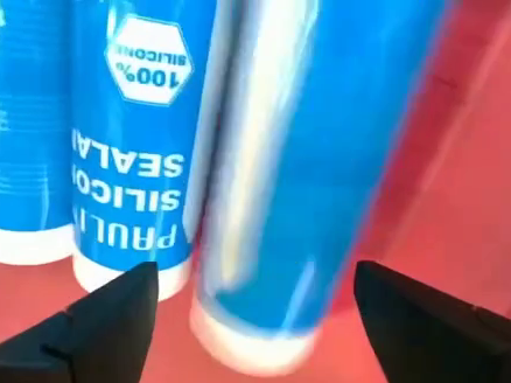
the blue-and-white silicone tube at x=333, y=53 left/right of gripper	right
